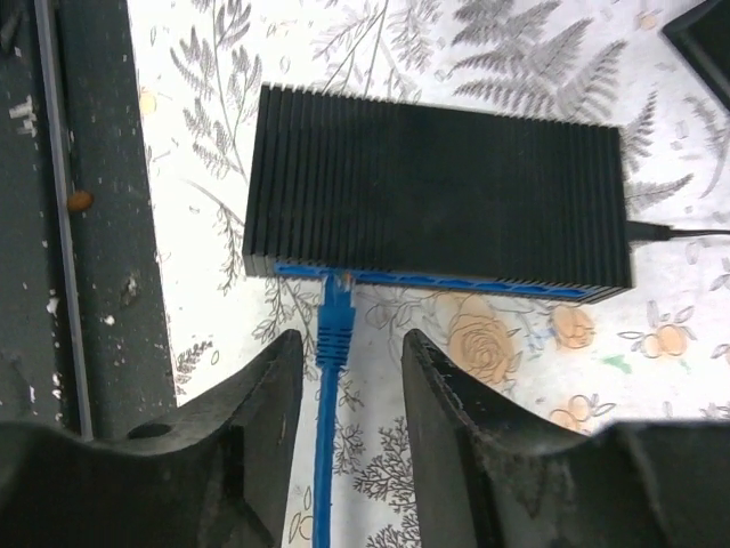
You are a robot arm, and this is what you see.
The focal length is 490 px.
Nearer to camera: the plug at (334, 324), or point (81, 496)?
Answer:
Point (81, 496).
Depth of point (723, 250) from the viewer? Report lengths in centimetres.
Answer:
21.8 centimetres.
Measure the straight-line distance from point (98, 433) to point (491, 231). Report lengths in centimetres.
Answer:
16.3 centimetres.
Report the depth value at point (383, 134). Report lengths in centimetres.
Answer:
18.0 centimetres.
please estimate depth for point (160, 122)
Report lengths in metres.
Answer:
0.198 metres.
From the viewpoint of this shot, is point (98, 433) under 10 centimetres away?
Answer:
No.
